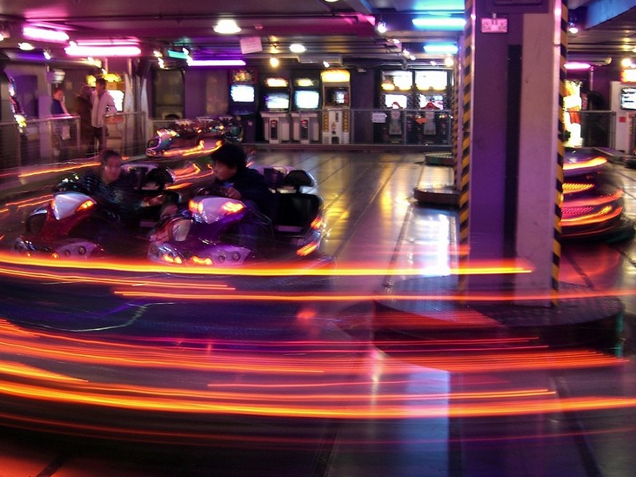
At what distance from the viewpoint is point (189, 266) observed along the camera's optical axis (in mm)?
6377

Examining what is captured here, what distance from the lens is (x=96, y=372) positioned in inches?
187

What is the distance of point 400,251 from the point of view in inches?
395

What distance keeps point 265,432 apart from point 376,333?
83.3 inches

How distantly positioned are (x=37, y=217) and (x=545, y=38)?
4.16 meters

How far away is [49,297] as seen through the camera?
615 centimetres

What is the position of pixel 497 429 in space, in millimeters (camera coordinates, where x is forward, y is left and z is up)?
(4714, -882, -942)

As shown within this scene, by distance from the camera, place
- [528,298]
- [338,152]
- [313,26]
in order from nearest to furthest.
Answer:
1. [528,298]
2. [313,26]
3. [338,152]

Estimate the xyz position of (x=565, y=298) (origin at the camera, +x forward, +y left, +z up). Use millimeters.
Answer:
(7024, -1806, -443)

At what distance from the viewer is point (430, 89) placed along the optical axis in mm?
29995

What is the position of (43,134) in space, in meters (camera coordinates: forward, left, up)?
(17.22, 5.06, 1.92)

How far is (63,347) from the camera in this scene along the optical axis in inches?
196

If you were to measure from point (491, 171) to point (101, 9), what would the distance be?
9276 millimetres

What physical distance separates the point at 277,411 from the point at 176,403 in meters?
0.51

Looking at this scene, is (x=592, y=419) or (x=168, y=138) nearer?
(x=592, y=419)

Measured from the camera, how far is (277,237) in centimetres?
745

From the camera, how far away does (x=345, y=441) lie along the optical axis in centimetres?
448

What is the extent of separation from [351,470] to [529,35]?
3938 millimetres

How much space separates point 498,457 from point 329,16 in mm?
11736

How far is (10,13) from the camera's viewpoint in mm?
15238

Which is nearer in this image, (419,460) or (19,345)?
(419,460)

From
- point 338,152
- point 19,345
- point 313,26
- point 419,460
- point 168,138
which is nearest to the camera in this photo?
point 419,460

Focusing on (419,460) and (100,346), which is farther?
(100,346)
